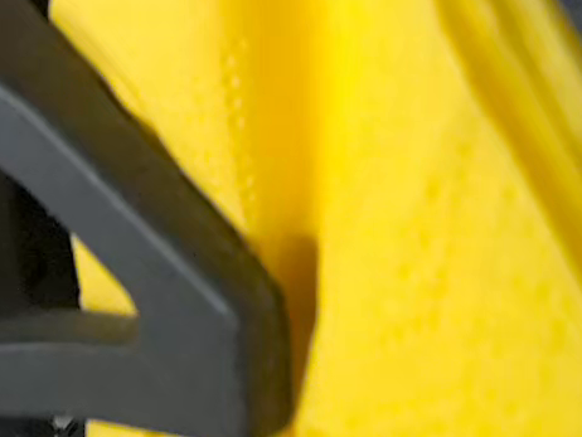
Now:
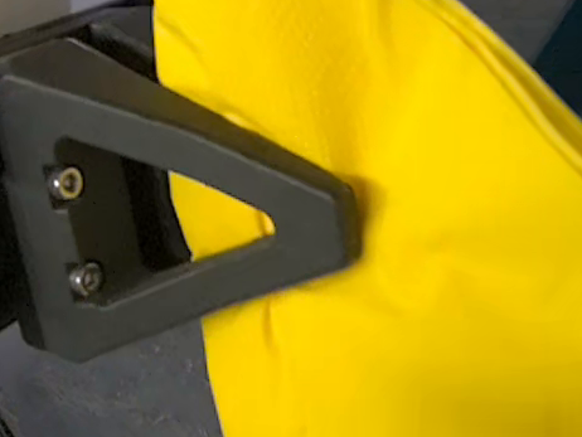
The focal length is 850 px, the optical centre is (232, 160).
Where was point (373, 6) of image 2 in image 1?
moved
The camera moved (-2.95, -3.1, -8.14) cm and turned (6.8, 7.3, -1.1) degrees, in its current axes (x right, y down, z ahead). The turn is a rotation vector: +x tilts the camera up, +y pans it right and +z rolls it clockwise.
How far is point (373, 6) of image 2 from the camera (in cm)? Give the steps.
Match in image 1: it moved, so can't triangulate
Depth ≈ 14.8 cm
